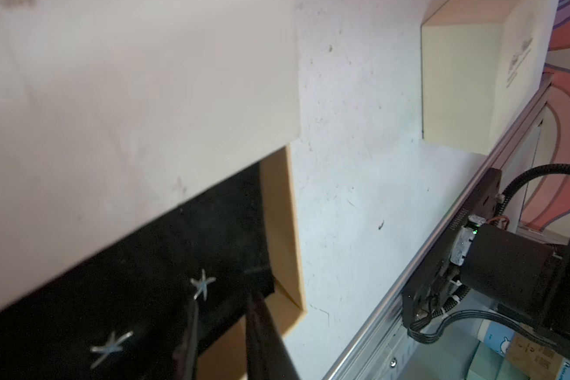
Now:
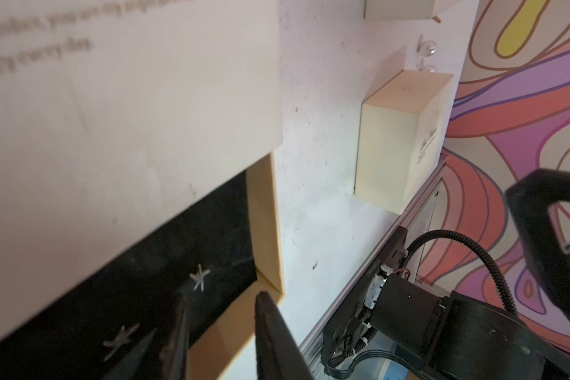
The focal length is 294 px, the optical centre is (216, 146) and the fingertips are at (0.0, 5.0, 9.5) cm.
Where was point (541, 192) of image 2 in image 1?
out of view
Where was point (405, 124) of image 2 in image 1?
[484, 41]
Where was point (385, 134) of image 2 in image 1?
[456, 59]
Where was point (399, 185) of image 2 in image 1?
[482, 121]
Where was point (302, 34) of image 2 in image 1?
out of view
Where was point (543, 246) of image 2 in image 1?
out of view
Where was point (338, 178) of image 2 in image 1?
[399, 123]
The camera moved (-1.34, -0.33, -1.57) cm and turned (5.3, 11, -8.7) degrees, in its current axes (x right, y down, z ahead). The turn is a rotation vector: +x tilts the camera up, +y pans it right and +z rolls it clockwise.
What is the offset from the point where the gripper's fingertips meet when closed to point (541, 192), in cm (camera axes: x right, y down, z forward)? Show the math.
In image 1: out of view, so can't triangulate
Depth: about 11.4 cm
Right of the camera = (x - centre x) * depth / focal length = (541 - 216) * 11.4 / 294 = 12.6 cm
Down from the camera = (y - centre y) * depth / focal length = (192 - 146) * 11.4 / 294 = 1.8 cm
From the fingertips = (right, down, depth) - fingertips = (12.6, 1.8, 11.4) - (0.0, 5.0, 9.5) = (12.6, -3.2, 1.9) cm
Would the fingertips close on that exact spot? no
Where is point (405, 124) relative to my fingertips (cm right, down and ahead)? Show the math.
In image 1: (484, 41)
Lens distortion: small, but non-square pixels can throw off triangulation
Depth: about 19.5 cm
Right of the camera = (x - centre x) * depth / focal length = (405 - 216) * 19.5 / 294 = 12.5 cm
Down from the camera = (y - centre y) * depth / focal length = (124 - 146) * 19.5 / 294 = -1.5 cm
From the fingertips = (right, down, depth) - fingertips = (12.5, -1.5, 19.5) - (0.0, 5.0, 9.5) = (12.5, -6.5, 10.0) cm
Would the fingertips close on that exact spot? no
